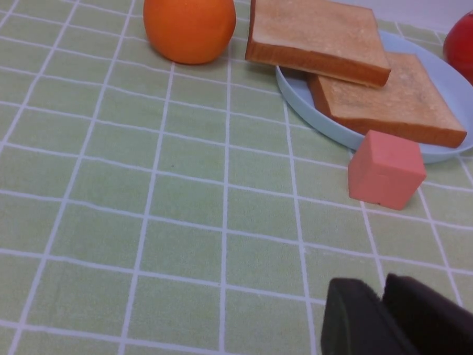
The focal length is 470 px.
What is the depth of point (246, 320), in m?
0.245
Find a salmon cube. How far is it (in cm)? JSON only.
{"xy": [384, 168], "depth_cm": 30.3}
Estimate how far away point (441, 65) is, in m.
0.444
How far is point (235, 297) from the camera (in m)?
0.253
